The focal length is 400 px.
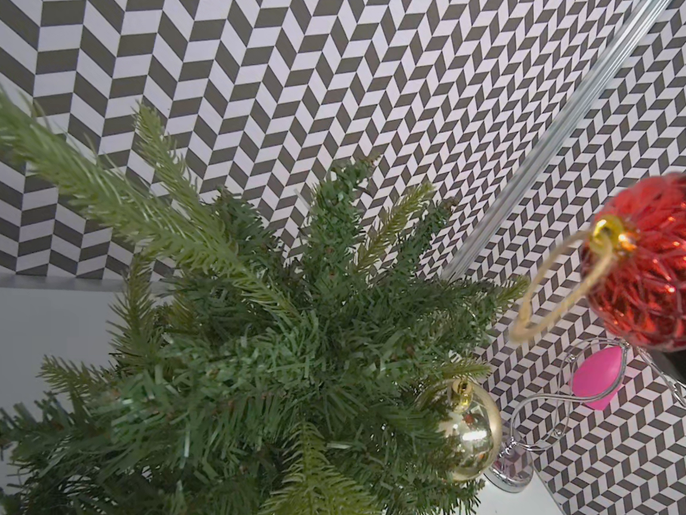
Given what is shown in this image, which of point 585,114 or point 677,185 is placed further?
point 585,114

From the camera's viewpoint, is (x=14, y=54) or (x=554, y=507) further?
(x=554, y=507)

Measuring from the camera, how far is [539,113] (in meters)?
0.70

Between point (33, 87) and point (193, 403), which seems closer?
point (193, 403)

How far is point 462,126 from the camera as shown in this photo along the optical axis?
0.65 m

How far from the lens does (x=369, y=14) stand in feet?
1.59

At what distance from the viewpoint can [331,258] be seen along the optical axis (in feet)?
0.67

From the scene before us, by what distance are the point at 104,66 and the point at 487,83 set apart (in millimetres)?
468

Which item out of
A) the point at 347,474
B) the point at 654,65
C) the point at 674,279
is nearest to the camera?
the point at 674,279

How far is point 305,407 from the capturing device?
0.753 feet

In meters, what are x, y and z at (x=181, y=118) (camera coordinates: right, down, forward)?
(-0.161, -0.133, 0.494)

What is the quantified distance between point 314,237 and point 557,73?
660mm

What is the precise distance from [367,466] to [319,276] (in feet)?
0.31

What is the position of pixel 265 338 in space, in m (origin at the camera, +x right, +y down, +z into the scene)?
(-0.028, 0.030, 0.163)

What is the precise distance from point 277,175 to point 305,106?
0.308 ft

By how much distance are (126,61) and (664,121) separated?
0.75m

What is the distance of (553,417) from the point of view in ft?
2.28

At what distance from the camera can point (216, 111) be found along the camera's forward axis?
19.61 inches

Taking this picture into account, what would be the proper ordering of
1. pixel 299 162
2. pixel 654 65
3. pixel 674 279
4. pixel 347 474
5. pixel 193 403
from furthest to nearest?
pixel 654 65
pixel 299 162
pixel 347 474
pixel 193 403
pixel 674 279

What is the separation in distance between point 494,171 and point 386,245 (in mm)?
589

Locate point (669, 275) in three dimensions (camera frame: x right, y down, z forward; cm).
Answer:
(9.5, 0.4, 10.0)

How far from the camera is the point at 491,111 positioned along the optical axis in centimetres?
64.8

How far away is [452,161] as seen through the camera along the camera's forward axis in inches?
26.96
